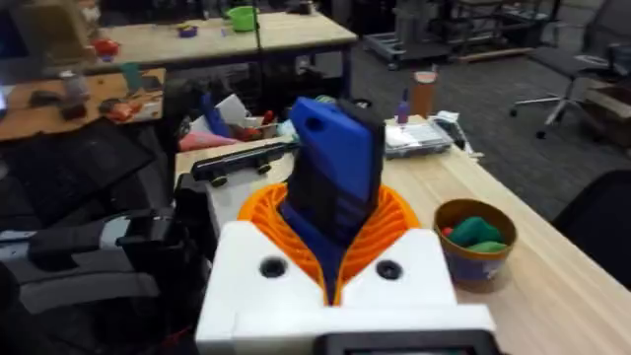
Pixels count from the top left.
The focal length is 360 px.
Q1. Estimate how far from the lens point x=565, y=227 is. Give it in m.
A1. Roughly 0.998 m from the viewpoint.

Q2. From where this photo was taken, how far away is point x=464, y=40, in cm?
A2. Looks like 413.6 cm.

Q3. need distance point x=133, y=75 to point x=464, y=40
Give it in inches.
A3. approx 144.7 in

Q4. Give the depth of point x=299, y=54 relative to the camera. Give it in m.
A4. The camera is 2.361 m from point x=299, y=54.

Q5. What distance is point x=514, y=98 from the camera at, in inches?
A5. I'd estimate 128.0 in.

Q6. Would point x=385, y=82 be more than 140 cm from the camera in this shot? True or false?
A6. True.

